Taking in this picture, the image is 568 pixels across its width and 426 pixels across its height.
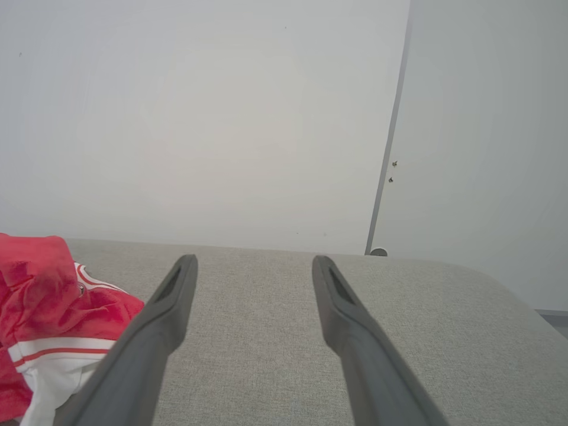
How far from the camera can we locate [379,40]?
55.9 centimetres

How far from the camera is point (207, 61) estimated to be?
55.8 cm

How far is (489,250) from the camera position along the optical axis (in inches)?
30.41

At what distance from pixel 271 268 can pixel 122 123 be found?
0.455 metres

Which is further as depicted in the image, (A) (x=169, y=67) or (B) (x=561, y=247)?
(B) (x=561, y=247)

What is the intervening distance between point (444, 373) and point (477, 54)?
0.633 meters

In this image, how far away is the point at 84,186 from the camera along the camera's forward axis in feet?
2.087

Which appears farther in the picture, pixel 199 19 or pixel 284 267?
pixel 199 19

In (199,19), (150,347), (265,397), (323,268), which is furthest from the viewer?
(199,19)

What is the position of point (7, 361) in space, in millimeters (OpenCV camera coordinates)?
(-198, 107, 183)

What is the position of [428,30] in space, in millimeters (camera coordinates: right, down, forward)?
(288, -366, 607)

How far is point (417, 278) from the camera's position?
0.449 metres

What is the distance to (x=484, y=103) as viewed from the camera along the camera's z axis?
2.170ft

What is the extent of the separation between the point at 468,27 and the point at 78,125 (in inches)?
32.83

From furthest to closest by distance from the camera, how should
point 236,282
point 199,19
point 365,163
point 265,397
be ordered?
point 365,163 > point 199,19 > point 236,282 > point 265,397

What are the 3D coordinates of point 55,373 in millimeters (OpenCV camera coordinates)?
(-162, 114, 187)

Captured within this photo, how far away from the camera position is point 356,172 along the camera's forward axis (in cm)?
64.6

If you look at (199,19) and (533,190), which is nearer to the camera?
(199,19)

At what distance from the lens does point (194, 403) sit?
0.770 feet

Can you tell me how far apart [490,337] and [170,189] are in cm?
60.6

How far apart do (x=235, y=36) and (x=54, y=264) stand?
1.703 feet

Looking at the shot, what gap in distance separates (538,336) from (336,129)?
445mm

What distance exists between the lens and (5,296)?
18.3 cm
